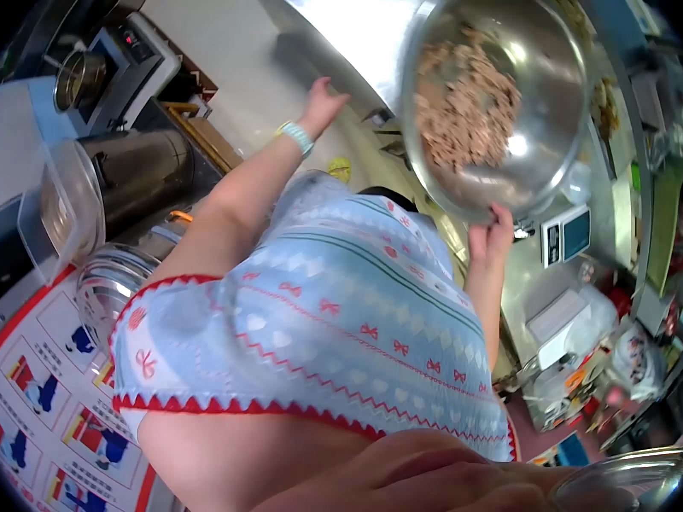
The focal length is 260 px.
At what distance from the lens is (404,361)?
8.17 inches

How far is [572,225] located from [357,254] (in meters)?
0.712

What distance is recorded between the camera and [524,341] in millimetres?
770

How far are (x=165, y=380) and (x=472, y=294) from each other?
421 mm

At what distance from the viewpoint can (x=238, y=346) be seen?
155 mm

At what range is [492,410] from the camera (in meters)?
0.199

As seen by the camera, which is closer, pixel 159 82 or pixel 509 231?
pixel 509 231

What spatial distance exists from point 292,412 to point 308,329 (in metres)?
0.065

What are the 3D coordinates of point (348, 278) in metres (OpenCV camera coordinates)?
(0.006, 0.019, 0.227)

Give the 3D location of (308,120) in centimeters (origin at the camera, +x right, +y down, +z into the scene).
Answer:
(-5.6, -23.3, 40.4)

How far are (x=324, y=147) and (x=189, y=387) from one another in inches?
52.61

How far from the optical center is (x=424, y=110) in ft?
1.069

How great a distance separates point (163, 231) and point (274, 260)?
1.188 ft

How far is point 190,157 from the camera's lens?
2.614 feet

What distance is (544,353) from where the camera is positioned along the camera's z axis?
63.9 centimetres

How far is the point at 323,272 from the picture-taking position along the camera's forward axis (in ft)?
0.735

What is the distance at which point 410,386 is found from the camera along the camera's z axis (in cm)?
19.2

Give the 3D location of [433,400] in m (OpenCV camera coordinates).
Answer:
(0.078, 0.123, 0.190)

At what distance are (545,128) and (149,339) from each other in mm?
579
